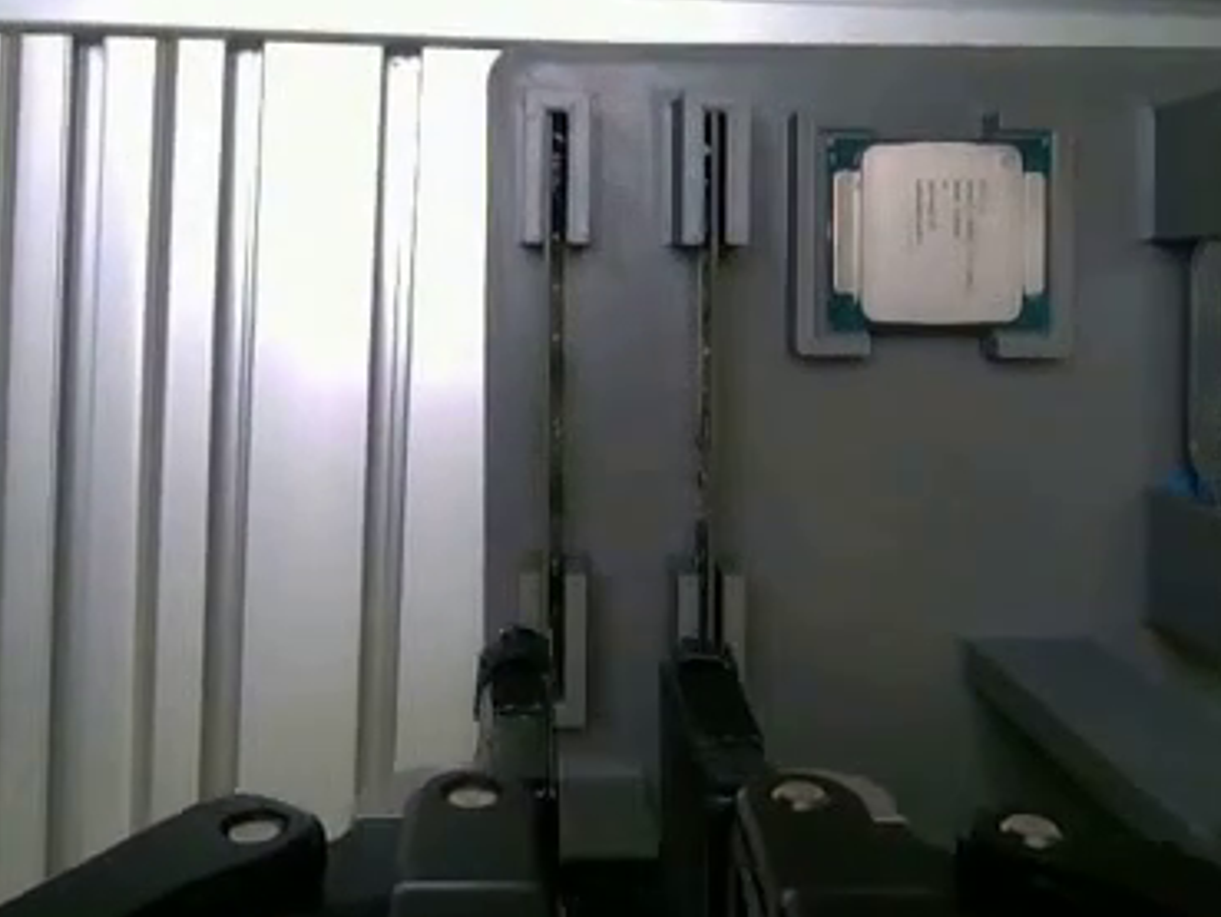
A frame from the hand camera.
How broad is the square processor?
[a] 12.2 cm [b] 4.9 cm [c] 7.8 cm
[b] 4.9 cm
